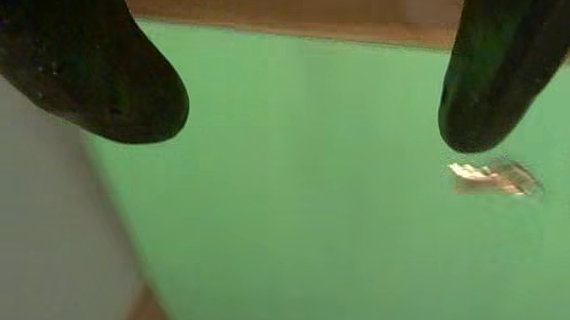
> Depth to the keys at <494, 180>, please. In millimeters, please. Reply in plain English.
From the lens, the keys at <494, 180> is about 304 mm away.
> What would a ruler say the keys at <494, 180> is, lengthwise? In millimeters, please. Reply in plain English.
At its longest, the keys at <494, 180> measures roughly 51 mm.
